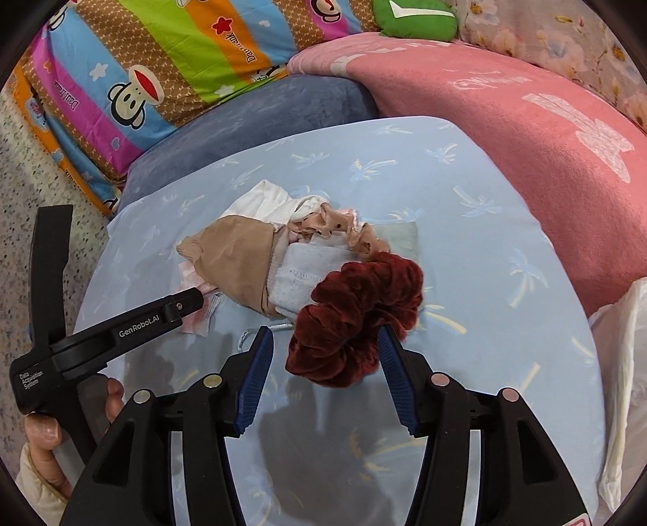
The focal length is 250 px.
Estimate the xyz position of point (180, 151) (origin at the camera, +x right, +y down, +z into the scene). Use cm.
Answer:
(-34.5, -28.9, 47.5)

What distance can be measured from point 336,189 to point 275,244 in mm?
107

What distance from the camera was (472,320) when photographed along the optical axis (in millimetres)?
145

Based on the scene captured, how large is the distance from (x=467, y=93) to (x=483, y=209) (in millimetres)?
235

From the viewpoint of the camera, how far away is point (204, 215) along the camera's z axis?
282mm

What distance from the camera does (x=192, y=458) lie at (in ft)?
0.144

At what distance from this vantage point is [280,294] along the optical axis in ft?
0.471

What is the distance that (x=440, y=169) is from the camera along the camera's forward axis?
0.755 feet

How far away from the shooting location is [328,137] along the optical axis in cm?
31.3

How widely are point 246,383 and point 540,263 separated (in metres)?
0.221

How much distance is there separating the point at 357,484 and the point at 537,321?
0.161 m

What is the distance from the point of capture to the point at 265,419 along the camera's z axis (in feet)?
0.465

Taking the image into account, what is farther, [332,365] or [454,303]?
[454,303]

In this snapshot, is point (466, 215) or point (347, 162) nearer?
point (466, 215)

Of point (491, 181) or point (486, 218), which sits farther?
point (491, 181)

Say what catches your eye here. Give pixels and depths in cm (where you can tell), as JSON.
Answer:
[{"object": "striped cartoon quilt", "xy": [161, 68]}, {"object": "dark red velvet scrunchie", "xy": [359, 319], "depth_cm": 11.7}, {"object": "white plastic bag", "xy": [622, 363]}]

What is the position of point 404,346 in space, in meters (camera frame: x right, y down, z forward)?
(0.050, 0.047, 0.149)

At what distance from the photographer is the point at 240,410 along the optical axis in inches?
2.69
